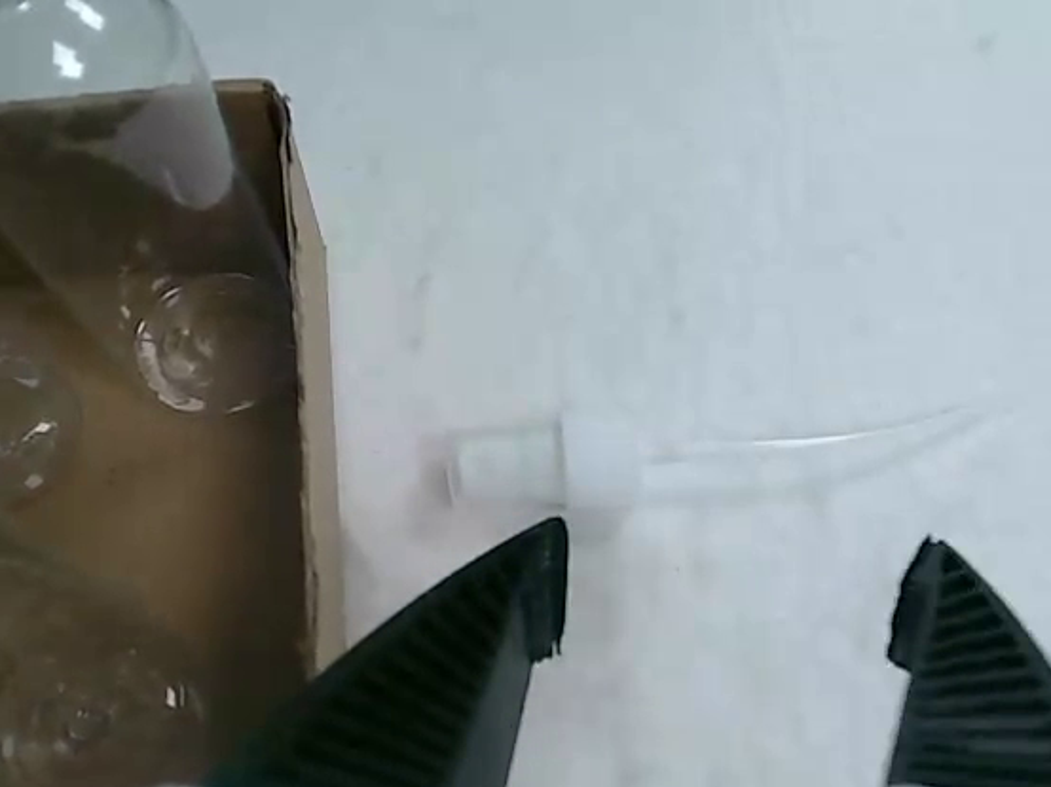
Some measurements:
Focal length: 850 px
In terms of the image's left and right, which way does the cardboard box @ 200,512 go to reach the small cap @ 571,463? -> right
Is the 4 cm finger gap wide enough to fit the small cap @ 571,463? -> yes
